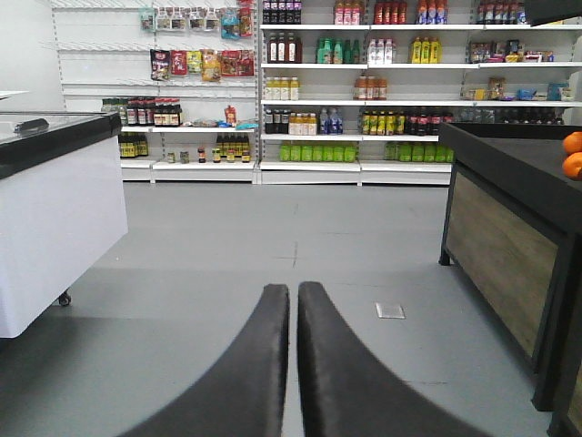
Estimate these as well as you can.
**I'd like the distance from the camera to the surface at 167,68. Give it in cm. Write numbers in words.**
four hundred two centimetres

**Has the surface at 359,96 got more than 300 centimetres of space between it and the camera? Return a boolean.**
true

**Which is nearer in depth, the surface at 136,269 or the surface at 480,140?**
the surface at 480,140

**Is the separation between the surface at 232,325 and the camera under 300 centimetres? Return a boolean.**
true

